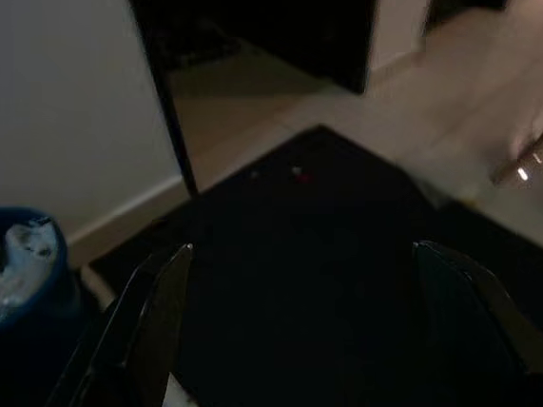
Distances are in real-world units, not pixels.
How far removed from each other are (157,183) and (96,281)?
11.62 inches

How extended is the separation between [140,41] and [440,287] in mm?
891

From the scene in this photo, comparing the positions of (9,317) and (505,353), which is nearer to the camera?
(505,353)

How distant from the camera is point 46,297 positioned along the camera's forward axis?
0.688 metres

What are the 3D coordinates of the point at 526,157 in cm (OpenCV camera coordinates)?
(80.6, -14.6, 122.3)

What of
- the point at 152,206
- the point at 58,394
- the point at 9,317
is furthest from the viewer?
the point at 152,206

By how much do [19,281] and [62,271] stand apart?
6.6cm

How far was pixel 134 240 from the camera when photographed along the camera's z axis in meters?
1.045

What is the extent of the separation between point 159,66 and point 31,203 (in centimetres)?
41.5

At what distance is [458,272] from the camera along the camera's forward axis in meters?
0.092

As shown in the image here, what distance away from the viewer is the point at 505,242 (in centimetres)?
101.2

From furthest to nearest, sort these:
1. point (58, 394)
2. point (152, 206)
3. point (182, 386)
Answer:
point (152, 206)
point (182, 386)
point (58, 394)

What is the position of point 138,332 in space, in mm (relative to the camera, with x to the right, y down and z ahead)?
(-24, 23, 70)

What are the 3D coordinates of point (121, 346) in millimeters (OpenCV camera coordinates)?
(-26, 24, 67)

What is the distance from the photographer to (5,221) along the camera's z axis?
2.539 feet

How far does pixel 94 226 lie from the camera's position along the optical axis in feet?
3.229

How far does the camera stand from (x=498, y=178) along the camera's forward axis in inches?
50.64

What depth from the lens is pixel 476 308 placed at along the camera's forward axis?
3.05 inches

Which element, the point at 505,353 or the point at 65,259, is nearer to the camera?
the point at 505,353

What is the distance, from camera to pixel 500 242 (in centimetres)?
101.2

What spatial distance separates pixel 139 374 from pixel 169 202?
1078mm
